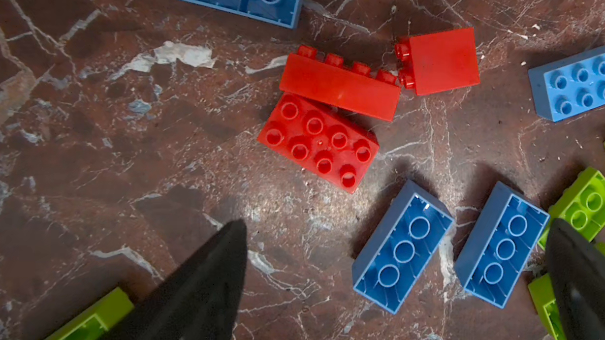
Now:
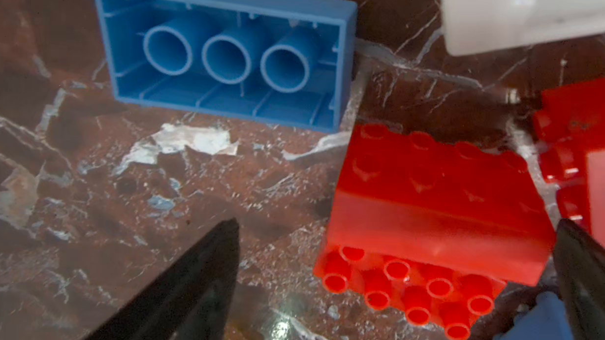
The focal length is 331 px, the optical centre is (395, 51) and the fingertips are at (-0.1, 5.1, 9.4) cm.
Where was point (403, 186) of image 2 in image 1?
[325, 60]
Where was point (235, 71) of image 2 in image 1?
out of view
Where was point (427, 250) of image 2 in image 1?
[335, 95]
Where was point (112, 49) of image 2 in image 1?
out of view
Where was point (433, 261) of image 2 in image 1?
[339, 104]
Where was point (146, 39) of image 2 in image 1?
out of view
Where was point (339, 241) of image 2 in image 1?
[285, 89]
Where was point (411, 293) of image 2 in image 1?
[321, 147]
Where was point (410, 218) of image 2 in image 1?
[328, 74]
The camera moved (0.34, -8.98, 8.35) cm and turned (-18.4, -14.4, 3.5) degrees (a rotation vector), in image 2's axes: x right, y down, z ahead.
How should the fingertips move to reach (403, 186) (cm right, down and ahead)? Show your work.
Match in image 1: (325, 60)
Lens distortion: small
Corrected for the turn = (325, 60) rotated by (18.4, 14.4, -3.5) degrees = (406, -47)
Disparity in y = -47 - 186 = -233 px
Pixels from centre = -47 - 51 = -98 px
Depth = (focal length · move down - pixels from centre · move ahead) / disparity = (331 · (-8.98) - (-98) · 8.35) / (-233) = (-2972.38 - (-818.3)) / (-233) = -2154.08 / (-233) = 9.2 cm
Right of the camera ≈ 0.2 cm
Down from the camera ≈ 3.5 cm
From the fingertips = (right, down, depth) - fingertips = (0.2, 3.5, 9.2) - (-0.1, 5.1, 9.4) = (0.3, -1.6, -0.2) cm
If I closed now, would that point be between the fingertips? maybe
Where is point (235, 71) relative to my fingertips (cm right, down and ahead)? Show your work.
Match in image 1: out of view, so can't triangulate
Depth ≈ 9.3 cm
Right of the camera = (x - centre x) · depth / focal length = (235 - 395) · 9.3 / 331 = -4.5 cm
Down from the camera = (y - centre y) · depth / focal length = (71 - 51) · 9.3 / 331 = 0.6 cm
From the fingertips = (right, down, depth) - fingertips = (-4.5, 0.6, 9.3) - (-0.1, 5.1, 9.4) = (-4.4, -4.5, -0.1) cm
If I closed now, would that point be between the fingertips? no
